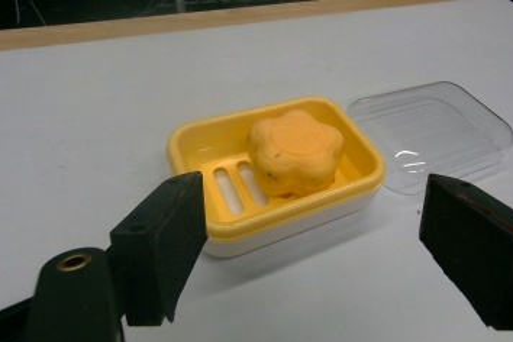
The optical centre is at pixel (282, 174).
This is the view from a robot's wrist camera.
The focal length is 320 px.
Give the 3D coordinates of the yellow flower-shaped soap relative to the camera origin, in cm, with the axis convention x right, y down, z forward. (0.8, -1.9, 19.6)
